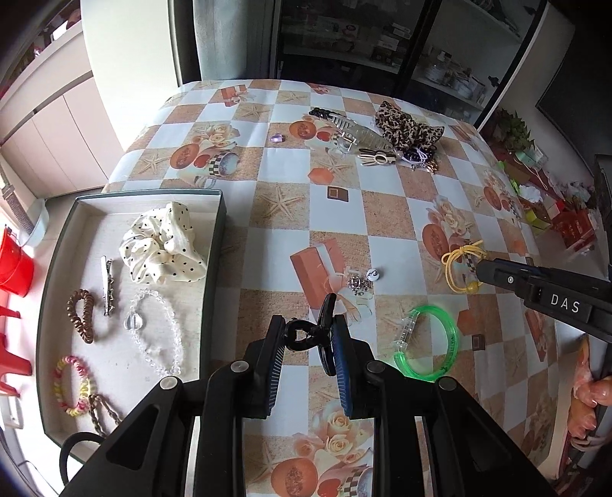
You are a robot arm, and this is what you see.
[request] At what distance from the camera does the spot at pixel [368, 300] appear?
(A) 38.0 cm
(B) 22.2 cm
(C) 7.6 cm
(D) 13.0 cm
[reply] B
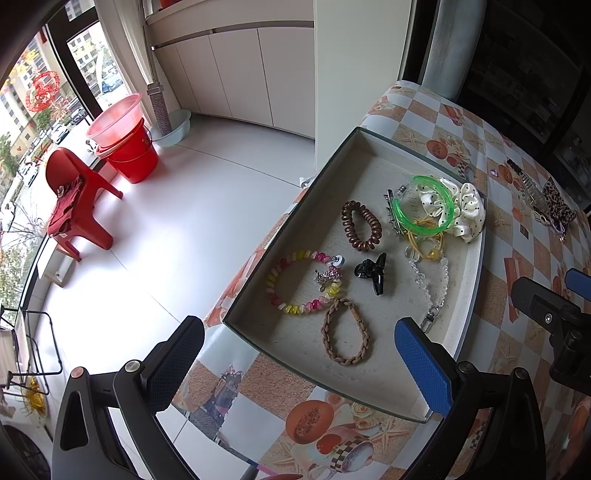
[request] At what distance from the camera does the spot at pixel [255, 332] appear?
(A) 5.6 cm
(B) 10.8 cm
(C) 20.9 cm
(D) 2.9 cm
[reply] C
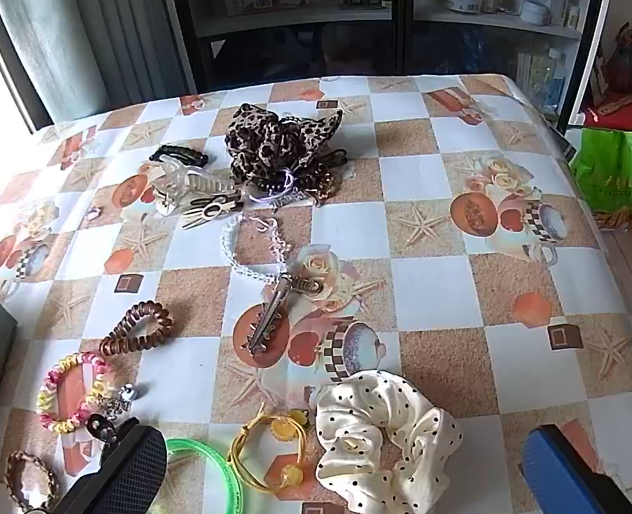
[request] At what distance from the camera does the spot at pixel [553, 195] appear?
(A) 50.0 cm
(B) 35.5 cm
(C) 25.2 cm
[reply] B
